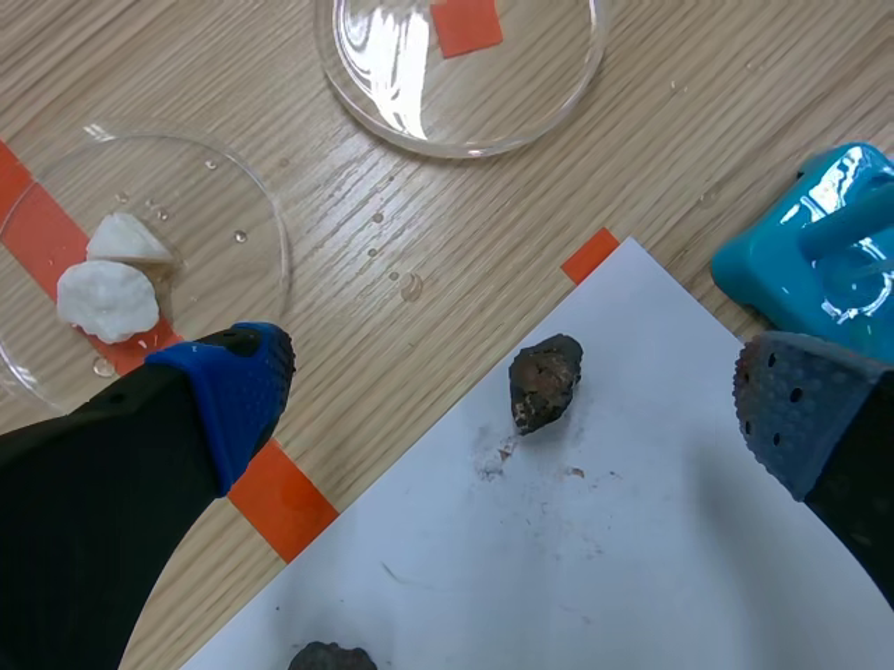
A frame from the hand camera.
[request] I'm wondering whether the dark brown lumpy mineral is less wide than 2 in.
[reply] Yep.
